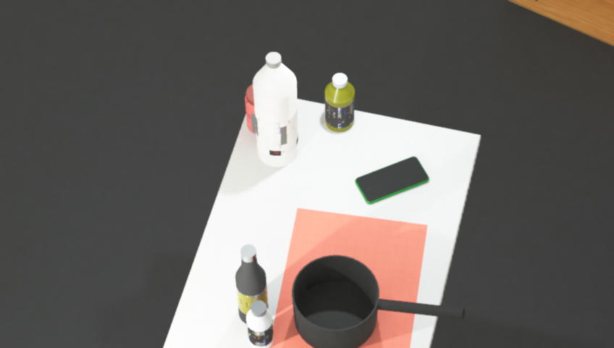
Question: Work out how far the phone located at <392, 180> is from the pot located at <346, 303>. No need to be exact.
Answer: 0.3m.

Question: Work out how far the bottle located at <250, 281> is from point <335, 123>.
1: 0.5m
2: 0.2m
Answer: 1

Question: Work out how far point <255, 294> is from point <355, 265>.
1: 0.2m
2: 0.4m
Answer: 1

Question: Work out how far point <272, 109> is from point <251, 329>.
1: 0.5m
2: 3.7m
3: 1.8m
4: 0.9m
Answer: 1

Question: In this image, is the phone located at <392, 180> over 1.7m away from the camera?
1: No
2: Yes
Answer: 2

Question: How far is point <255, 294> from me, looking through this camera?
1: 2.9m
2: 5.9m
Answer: 1

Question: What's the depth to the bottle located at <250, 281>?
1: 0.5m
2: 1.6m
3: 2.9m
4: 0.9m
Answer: 3

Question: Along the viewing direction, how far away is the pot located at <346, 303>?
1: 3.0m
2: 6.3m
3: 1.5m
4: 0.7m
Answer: 1

